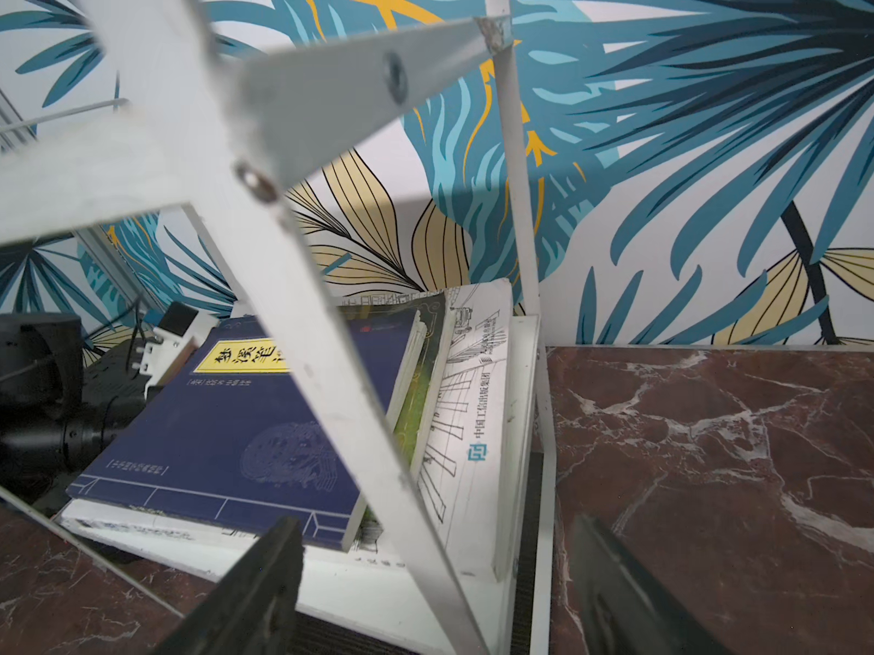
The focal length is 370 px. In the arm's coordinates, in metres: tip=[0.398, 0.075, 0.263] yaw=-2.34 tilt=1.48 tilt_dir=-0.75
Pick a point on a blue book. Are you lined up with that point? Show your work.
Blue book: pixel (236, 432)
Where the gripper would land, going straight down: below the picture
Error right in the picture ~ -0.127 m
Error up in the picture ~ 0.093 m
Picture right, in the arm's axes = (cos(yaw), sin(yaw)) = (cos(-2.34), sin(-2.34)) = (-0.696, -0.718)
Picture up, in the arm's axes = (-sin(yaw), cos(yaw)) = (0.718, -0.696)
Move = error right * picture right + error up * picture up = -0.127 * (-0.696, -0.718) + 0.093 * (0.718, -0.696) = (0.155, 0.026) m
Target = tip + move = (0.398, 0.075) + (0.155, 0.026) = (0.553, 0.101) m
Length of the move = sqrt(0.155**2 + 0.026**2) = 0.157 m
Lined up (within 0.02 m)? 0.157 >= 0.02, so no
